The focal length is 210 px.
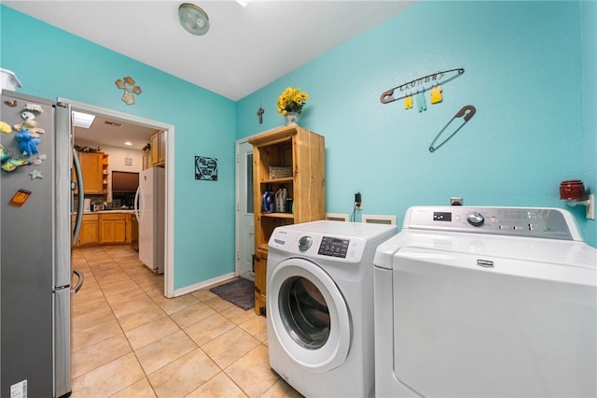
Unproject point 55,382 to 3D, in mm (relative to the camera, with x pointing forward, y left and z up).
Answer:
(1156, 1350, -1019)

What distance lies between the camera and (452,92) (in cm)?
147

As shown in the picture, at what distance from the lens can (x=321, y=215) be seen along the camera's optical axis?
2.05 meters

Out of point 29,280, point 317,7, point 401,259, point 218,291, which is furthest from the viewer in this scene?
point 218,291

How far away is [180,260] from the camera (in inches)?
99.8

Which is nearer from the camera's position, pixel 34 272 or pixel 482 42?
pixel 34 272

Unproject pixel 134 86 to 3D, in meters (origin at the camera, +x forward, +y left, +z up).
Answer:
(2.19, 1.72, 1.18)

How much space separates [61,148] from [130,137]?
449cm

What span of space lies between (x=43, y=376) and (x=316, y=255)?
63.4 inches

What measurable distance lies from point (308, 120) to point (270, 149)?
514 millimetres

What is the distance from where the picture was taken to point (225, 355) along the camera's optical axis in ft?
5.02

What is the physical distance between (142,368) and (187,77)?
285 cm

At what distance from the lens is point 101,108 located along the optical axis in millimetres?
1980

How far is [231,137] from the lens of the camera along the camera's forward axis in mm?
3068

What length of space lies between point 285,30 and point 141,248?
3904 millimetres

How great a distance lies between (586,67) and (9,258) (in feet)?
9.97

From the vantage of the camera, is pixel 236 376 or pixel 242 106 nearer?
pixel 236 376

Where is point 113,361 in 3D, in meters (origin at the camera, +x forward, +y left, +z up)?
(1.48, 1.31, -1.15)

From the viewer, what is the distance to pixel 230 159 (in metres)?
3.07

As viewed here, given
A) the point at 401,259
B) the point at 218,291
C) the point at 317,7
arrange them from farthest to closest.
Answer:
the point at 218,291
the point at 317,7
the point at 401,259

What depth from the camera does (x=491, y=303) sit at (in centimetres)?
62

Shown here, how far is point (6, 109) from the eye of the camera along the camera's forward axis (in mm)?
1022

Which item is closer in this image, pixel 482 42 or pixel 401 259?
pixel 401 259
